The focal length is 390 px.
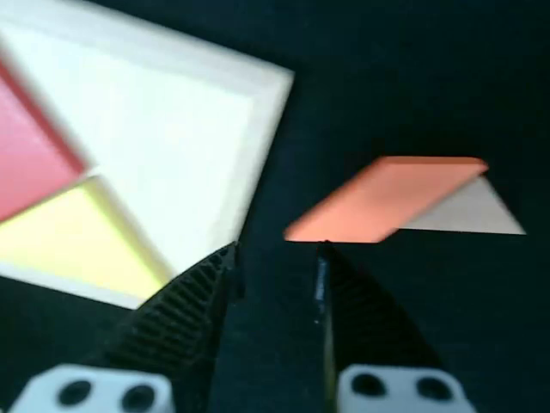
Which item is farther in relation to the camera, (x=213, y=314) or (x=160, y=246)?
(x=160, y=246)

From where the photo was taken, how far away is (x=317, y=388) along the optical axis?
225mm

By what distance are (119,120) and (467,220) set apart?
0.468 ft

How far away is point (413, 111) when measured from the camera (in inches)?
5.48

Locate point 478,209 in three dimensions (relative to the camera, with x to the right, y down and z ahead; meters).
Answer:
(0.084, 0.004, 0.158)

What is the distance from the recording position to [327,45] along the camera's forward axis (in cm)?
12.8

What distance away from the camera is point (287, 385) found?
225 millimetres

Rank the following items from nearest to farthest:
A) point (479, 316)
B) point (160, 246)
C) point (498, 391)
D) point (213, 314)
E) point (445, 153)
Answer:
point (213, 314)
point (445, 153)
point (160, 246)
point (479, 316)
point (498, 391)

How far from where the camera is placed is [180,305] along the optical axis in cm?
9.9

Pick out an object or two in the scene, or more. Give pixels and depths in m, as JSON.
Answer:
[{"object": "pale grey triangle", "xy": [469, 215], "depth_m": 0.160}]

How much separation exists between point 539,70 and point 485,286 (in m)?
0.10

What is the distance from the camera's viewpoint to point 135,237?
0.554 feet

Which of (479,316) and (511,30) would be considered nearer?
(511,30)

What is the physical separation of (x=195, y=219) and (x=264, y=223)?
29mm

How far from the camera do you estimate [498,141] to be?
0.474ft

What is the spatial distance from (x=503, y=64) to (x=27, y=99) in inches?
6.42

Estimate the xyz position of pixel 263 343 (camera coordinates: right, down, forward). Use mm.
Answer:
(-3, 76, 206)

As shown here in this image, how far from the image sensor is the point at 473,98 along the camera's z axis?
5.37 inches
